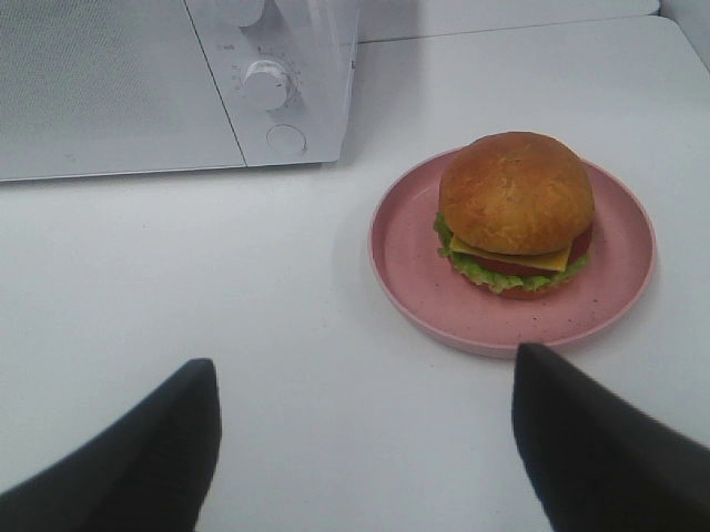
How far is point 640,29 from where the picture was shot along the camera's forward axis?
0.64 meters

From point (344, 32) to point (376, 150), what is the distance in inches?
4.97

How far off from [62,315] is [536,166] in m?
0.39

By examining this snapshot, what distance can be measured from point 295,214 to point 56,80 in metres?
0.23

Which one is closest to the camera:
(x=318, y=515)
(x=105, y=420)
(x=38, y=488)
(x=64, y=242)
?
(x=38, y=488)

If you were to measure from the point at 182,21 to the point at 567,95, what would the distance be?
382 mm

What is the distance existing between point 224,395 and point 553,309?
0.807 feet

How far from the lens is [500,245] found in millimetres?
372

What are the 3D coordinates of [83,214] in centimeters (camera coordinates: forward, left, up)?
(54.4, 26.5, 3.1)

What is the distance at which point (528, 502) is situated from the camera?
1.082 ft

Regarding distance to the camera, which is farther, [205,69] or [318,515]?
[205,69]

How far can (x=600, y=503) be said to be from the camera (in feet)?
0.27

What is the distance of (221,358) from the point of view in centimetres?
42.0

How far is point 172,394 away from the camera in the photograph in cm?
9.8

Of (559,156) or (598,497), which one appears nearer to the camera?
(598,497)

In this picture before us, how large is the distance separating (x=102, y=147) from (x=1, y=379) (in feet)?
0.72

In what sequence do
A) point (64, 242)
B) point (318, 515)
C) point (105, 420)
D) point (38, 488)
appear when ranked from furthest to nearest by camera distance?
point (64, 242)
point (105, 420)
point (318, 515)
point (38, 488)

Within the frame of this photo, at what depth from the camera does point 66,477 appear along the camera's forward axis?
7.5 centimetres

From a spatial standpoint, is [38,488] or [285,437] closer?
[38,488]

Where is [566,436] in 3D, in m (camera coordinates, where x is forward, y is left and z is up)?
(0.094, -0.036, -0.032)

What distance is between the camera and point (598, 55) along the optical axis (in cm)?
61.8

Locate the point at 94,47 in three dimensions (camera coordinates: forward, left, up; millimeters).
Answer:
(445, 207, 158)

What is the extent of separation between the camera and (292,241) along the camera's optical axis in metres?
0.49
